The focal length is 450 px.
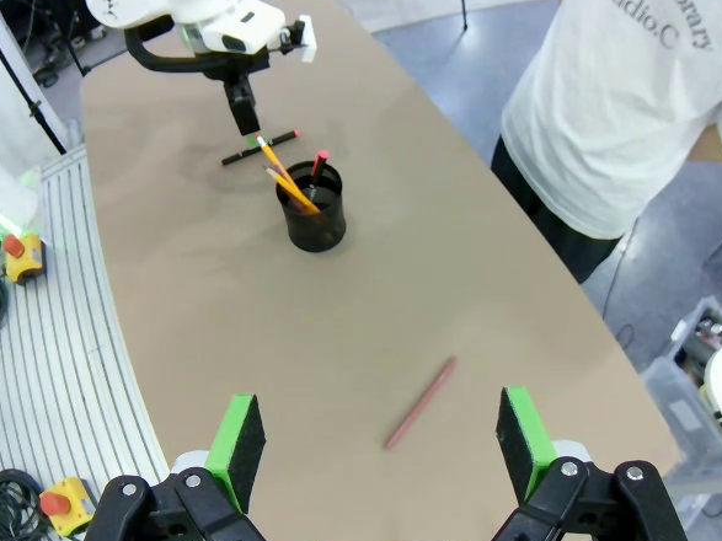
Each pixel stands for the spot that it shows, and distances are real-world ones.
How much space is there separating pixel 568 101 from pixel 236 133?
1.786ft

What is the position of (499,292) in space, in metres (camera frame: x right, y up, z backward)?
(0.187, -0.029, -0.582)

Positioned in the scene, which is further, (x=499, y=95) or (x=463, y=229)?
(x=499, y=95)

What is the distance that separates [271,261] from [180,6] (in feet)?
1.156

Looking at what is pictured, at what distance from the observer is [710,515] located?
116.7 centimetres

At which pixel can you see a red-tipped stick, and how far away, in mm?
(317,164), 551 mm

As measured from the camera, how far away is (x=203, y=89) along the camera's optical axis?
0.764 metres

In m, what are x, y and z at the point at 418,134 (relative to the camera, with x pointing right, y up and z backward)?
(0.094, 0.222, -0.702)

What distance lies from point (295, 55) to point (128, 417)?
0.724 meters

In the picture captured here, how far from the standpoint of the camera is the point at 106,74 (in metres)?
0.807

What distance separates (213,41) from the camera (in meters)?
0.443

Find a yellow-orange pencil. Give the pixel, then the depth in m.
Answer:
(282, 171), 0.533 m

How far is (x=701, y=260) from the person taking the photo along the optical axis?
1.646 m

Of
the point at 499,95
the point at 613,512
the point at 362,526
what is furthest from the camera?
the point at 499,95

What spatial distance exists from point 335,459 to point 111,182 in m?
0.576

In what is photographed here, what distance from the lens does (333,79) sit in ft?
2.509

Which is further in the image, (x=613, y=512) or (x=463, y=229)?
(x=463, y=229)

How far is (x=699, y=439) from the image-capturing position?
1.233 meters

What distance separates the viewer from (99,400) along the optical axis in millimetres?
650
